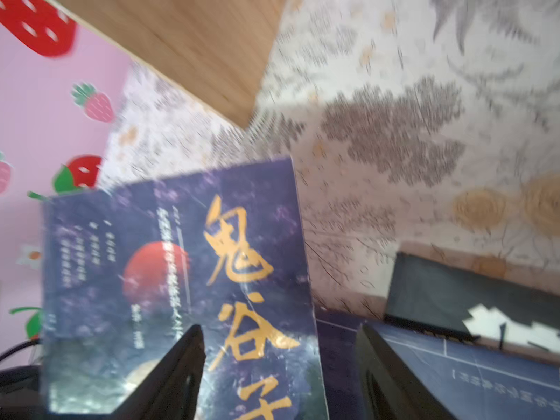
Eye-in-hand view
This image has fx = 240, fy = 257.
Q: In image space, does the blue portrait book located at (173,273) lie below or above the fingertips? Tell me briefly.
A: In the image, the blue portrait book located at (173,273) is above the fingertips.
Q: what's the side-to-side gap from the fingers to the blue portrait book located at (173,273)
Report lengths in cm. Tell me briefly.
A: Just about 5.9 centimetres left.
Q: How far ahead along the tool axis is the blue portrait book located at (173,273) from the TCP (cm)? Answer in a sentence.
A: The blue portrait book located at (173,273) is 3.6 centimetres ahead.
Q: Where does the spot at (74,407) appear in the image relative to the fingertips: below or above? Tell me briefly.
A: The spot at (74,407) appears below the fingertips in the image.
